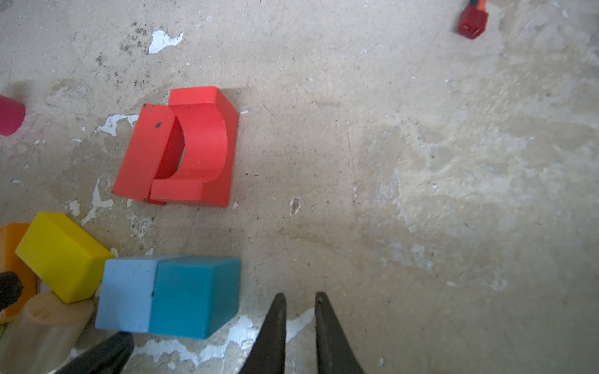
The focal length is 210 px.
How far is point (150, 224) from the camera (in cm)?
14.0
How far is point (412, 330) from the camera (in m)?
0.10
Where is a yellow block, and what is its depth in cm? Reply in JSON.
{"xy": [63, 255], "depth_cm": 13.0}
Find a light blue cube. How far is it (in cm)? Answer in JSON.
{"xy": [129, 273], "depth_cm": 10.3}
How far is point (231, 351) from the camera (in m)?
0.12
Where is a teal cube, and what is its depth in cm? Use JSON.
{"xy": [196, 283], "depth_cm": 9.6}
